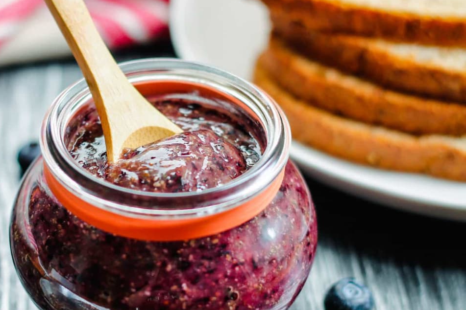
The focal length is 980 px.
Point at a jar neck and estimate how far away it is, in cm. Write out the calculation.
Pixel: (154, 200)
Endpoints: (43, 156), (288, 136)
Size in the image = √((288 − 43)² + (156 − 136)²) = 246 px
Physical size ≈ 6.4 cm
Depth = focal length × physical size ÷ size in the image = 980 × 6.4 ÷ 246 = 25.5 cm
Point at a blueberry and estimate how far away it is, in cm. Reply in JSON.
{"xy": [348, 304], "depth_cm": 30.4}
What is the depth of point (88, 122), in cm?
28.6
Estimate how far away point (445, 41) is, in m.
0.36
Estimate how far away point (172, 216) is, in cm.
24.3
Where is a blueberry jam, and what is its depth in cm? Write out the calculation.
Pixel: (166, 272)
Endpoints: (15, 265), (314, 222)
Size in the image = √((314 − 15)² + (265 − 222)²) = 302 px
Physical size ≈ 7.9 cm
Depth = focal length × physical size ÷ size in the image = 980 × 7.9 ÷ 302 = 25.6 cm
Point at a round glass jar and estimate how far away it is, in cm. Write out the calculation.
Pixel: (168, 260)
Endpoints: (12, 249), (313, 218)
Size in the image = √((313 − 12)² + (249 − 218)²) = 303 px
Physical size ≈ 7.8 cm
Depth = focal length × physical size ÷ size in the image = 980 × 7.8 ÷ 303 = 25.2 cm
